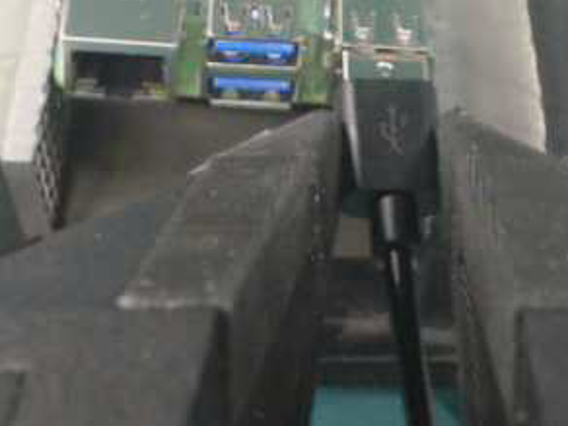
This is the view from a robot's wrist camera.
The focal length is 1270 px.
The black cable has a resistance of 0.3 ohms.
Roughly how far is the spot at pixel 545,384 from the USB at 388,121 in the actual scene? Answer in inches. 3.4 in.
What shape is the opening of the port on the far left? It is roughly rectangular.
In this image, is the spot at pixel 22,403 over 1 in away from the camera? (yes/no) Yes.
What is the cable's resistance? 0.3 ohms
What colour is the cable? Black
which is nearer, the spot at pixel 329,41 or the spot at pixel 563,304 The spot at pixel 563,304.
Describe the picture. Two dark gripper fingers are around a black USB plug at a port on a green circuit board, next to other ports.
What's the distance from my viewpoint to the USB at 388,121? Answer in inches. 6.4 in.
